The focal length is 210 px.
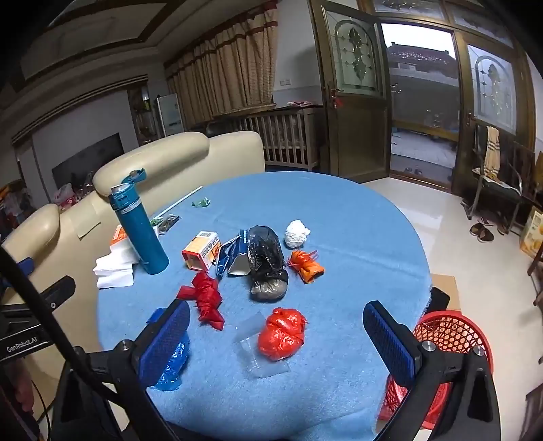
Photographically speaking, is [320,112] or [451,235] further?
[320,112]

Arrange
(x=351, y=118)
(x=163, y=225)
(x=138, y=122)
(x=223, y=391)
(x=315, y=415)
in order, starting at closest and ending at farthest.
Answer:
(x=315, y=415) → (x=223, y=391) → (x=163, y=225) → (x=351, y=118) → (x=138, y=122)

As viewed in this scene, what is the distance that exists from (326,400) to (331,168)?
2.109 meters

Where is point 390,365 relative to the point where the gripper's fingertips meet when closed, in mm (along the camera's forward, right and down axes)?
(-58, 51, 21)

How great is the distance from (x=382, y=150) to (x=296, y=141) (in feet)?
3.532

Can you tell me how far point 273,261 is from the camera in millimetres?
338

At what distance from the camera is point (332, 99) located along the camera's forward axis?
159.3 cm

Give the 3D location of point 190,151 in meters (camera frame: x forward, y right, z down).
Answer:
(0.817, -0.375, -0.383)

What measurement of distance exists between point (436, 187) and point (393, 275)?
2.659 m

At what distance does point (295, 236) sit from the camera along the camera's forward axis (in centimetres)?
45.1

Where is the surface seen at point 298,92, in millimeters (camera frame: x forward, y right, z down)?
(2385, 322, -2032)

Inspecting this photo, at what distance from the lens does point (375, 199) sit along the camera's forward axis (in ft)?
1.994

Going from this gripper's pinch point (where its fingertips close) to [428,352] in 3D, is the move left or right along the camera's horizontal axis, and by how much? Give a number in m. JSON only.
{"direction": "right", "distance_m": 0.061}

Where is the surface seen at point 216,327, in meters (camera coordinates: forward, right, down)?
(0.310, -0.095, 0.147)

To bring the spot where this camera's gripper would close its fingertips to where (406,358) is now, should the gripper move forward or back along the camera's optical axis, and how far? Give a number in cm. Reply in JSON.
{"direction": "back", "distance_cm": 7.0}

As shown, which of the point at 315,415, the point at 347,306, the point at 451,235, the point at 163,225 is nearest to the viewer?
the point at 315,415

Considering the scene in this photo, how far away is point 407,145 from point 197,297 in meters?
3.021

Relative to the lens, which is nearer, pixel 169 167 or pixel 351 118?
pixel 169 167

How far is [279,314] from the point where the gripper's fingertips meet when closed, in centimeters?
18.0

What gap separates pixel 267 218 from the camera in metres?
0.572

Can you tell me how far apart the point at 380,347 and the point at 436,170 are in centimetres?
312.2

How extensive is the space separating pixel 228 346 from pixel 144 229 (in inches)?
12.26

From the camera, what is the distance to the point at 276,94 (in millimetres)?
2567

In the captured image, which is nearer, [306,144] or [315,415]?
[315,415]

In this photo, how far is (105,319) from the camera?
1.046 feet

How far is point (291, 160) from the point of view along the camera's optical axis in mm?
2364

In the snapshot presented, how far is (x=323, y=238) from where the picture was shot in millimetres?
468
